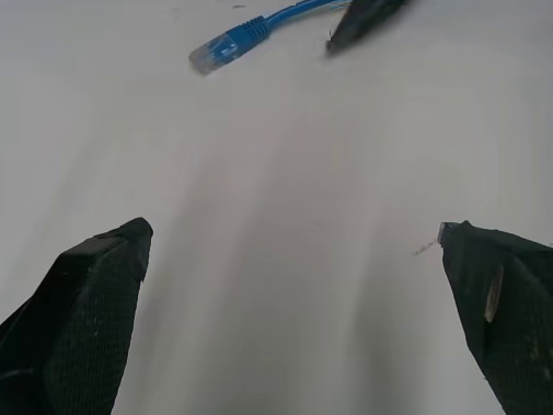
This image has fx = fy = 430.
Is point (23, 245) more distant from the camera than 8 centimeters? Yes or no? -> Yes.
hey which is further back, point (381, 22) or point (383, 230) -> Point (381, 22).
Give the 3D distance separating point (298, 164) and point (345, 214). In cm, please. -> Around 2.9 centimeters.
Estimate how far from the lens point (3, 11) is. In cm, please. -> Around 22.4 centimeters.
